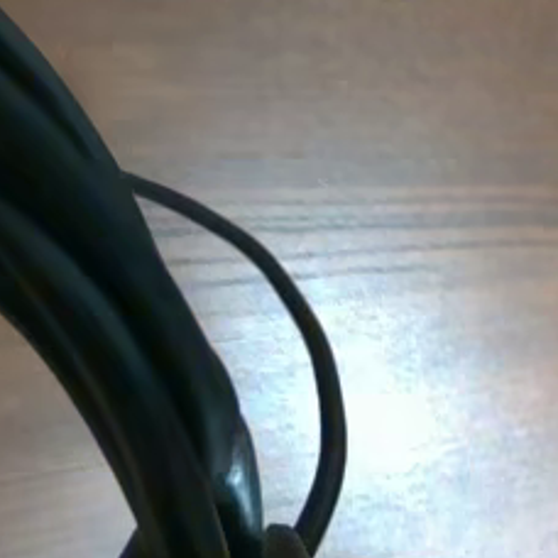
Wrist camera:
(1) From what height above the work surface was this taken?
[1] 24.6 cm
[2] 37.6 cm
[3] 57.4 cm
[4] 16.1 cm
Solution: 1
